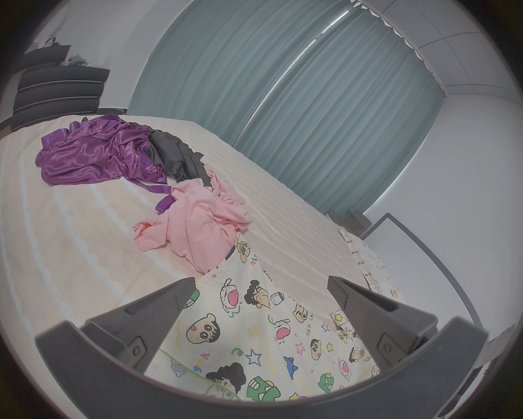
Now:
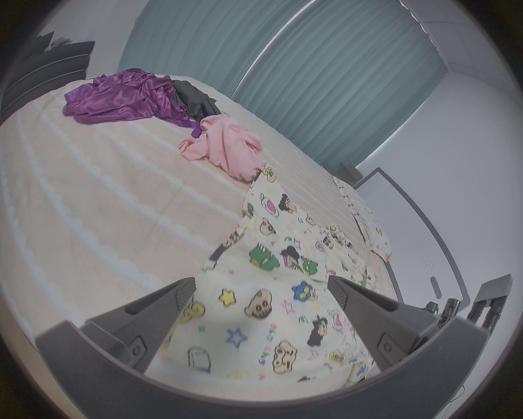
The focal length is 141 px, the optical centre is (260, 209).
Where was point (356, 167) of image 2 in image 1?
[364, 213]
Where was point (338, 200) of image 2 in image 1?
[346, 260]
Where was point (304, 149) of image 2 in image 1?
[308, 197]
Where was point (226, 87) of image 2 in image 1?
[231, 133]
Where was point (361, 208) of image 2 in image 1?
[372, 266]
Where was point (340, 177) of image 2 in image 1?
[347, 228]
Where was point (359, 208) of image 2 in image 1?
[371, 266]
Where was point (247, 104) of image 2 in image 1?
[249, 152]
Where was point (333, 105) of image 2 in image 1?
[337, 151]
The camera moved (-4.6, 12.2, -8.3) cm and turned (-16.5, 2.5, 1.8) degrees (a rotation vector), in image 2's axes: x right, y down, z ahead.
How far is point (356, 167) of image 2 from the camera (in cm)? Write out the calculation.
Same point in image 1: (364, 213)
Lens distortion: too large to triangulate
Depth ≈ 152.7 cm
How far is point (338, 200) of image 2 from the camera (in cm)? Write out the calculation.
Same point in image 1: (346, 260)
Lens distortion: too large to triangulate
Depth ≈ 84.2 cm
